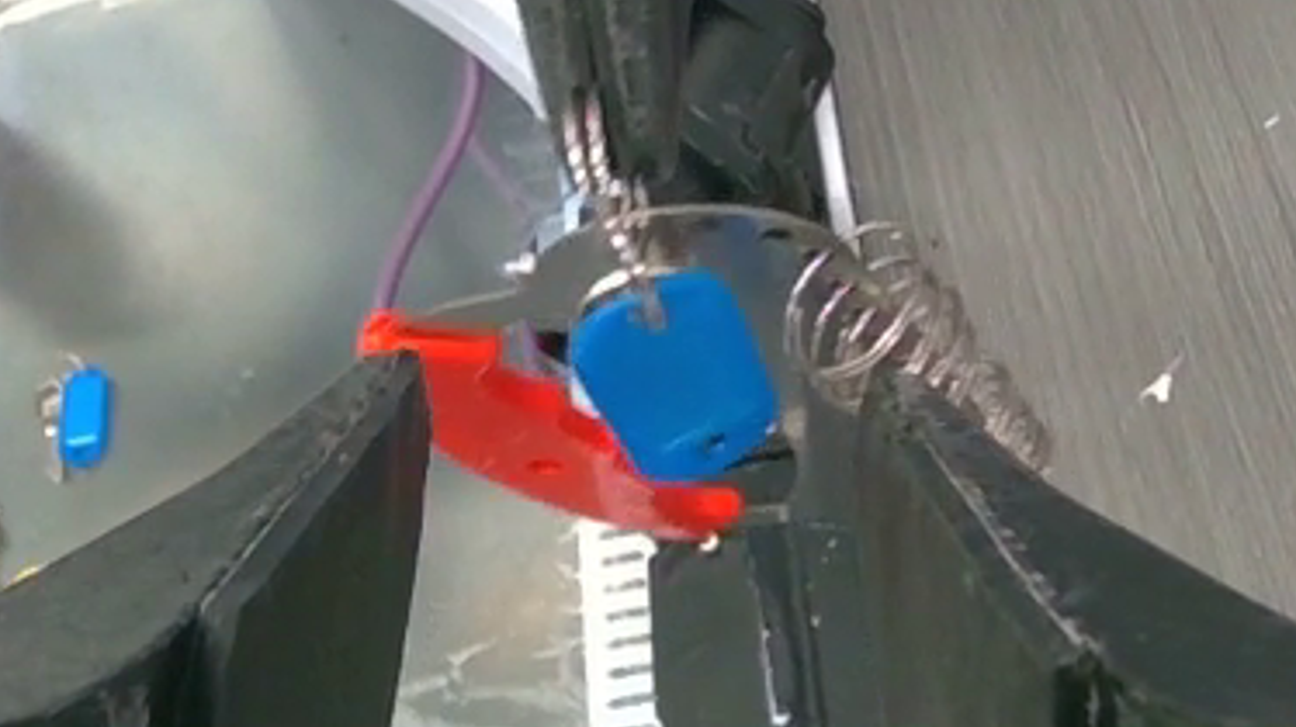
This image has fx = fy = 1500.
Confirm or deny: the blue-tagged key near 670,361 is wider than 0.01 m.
Yes.

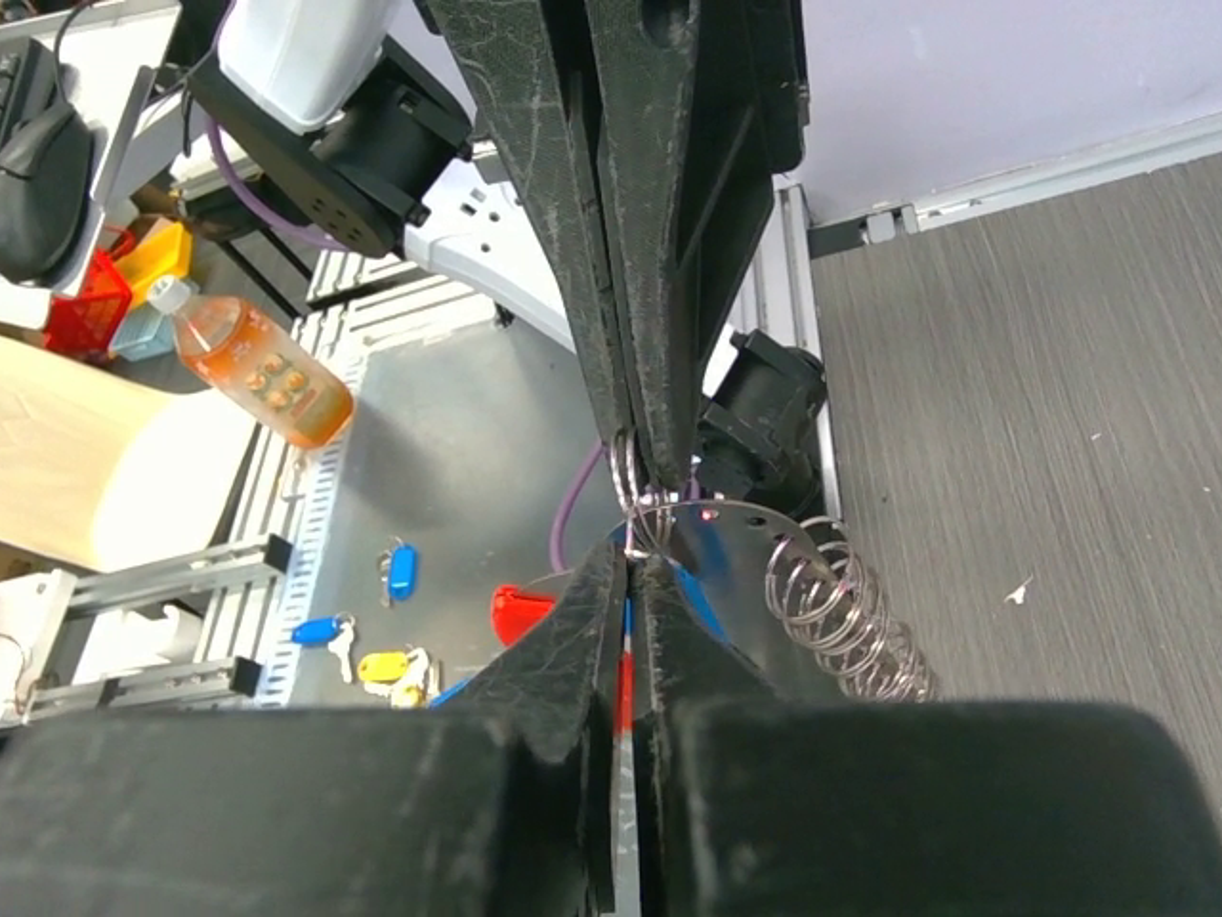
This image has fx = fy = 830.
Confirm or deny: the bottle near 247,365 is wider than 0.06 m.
Yes.

